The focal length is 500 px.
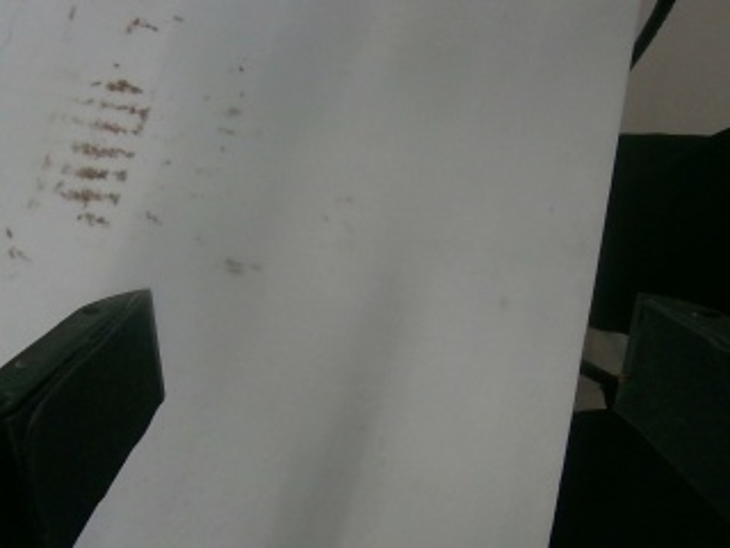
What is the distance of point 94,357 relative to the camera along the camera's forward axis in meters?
0.072

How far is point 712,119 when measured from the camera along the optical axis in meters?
0.995

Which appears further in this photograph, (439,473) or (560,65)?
(560,65)

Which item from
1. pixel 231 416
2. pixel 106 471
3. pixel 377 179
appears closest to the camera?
pixel 106 471

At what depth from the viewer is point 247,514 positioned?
207mm

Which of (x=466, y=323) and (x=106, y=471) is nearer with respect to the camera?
(x=106, y=471)

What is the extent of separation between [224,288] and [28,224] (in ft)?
0.310

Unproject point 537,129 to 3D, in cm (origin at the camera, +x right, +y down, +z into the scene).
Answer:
(8.5, -7.2, 25.0)

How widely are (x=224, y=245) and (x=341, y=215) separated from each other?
0.055 meters

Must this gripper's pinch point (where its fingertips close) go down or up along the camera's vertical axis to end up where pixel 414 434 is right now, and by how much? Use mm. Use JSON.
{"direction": "down", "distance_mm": 63}

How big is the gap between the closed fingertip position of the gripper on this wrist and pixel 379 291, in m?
0.115

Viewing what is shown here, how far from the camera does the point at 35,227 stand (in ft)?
0.711

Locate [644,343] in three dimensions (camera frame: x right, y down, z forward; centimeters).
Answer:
(4.9, 1.2, 9.0)

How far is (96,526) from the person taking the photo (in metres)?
0.199

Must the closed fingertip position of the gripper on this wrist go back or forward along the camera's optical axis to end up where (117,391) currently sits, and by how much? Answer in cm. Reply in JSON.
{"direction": "back", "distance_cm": 3.5}

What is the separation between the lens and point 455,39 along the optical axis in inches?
9.98

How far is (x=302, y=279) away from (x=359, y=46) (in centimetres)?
12.1

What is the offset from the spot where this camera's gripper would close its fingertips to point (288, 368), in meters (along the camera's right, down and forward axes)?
(-0.037, 0.034, 0.105)

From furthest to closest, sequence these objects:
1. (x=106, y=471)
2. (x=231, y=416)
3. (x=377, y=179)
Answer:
(x=377, y=179) > (x=231, y=416) > (x=106, y=471)

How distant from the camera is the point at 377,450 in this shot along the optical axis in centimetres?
21.7

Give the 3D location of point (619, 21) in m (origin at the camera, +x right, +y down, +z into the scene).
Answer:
(0.133, -0.132, 0.265)

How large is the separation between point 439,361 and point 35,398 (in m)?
0.184

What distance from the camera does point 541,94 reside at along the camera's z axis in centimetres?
25.3

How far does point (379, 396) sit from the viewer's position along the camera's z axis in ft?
0.724

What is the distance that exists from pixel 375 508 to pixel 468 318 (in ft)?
0.304

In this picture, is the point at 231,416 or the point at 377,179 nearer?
the point at 231,416
